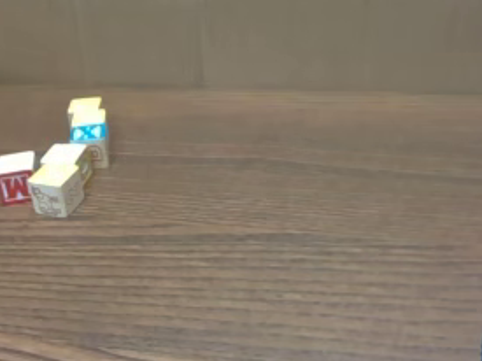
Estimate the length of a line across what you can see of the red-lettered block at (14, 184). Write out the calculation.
Physical span: about 4.1 cm
Edge pixels: (14, 153), (14, 204)
Span in the image = 204 - 153 = 51 px
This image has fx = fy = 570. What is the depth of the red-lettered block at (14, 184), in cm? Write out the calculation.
Distance = focal length * physical span / span in the image = 570 * 4.1 / 51 = 45.8 cm
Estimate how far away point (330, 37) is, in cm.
60.3
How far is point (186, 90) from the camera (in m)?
0.658
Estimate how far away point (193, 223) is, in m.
0.426
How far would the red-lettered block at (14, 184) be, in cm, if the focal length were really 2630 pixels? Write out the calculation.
Distance = focal length * physical span / span in the image = 2630 * 4.1 / 51 = 211.4 cm
